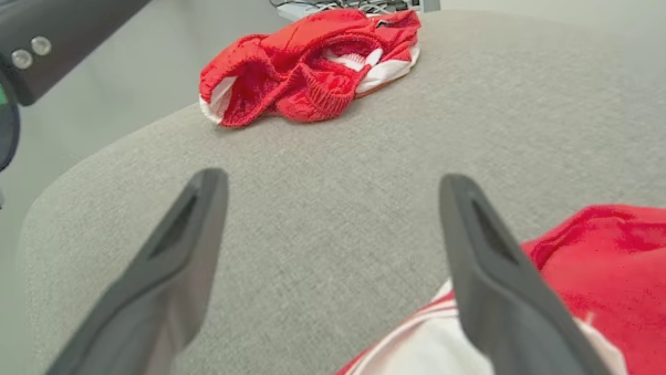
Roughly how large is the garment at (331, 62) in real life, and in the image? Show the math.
Actual size ≈ 18.6 cm
Edges: (200, 107), (416, 34)
Size in pixels = sqrt((416 - 200)^2 + (107 - 34)^2) = 228 px
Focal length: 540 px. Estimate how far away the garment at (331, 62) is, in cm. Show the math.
Depth = focal length * actual size / size in pixels = 540 * 18.6 / 228 = 44.1 cm
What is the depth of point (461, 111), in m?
0.371
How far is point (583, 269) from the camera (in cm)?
18.6
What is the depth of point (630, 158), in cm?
29.1
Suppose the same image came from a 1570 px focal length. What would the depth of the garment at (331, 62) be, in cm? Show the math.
Depth = focal length * actual size / size in pixels = 1570 * 18.6 / 228 = 128.1 cm
